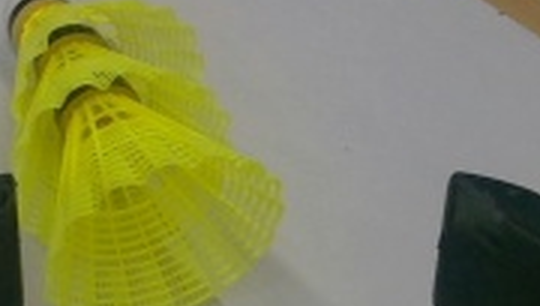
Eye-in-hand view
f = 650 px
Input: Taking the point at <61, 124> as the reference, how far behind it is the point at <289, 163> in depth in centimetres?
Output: Around 6.7cm.
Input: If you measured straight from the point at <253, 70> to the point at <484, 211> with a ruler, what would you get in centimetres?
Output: Around 19.5cm.
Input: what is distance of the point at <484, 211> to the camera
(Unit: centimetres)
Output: Around 8.9cm.
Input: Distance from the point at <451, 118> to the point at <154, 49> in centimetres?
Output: Around 14.6cm.
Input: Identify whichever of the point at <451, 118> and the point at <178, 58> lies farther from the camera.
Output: The point at <451, 118>.
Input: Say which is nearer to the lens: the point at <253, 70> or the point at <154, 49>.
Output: The point at <154, 49>.
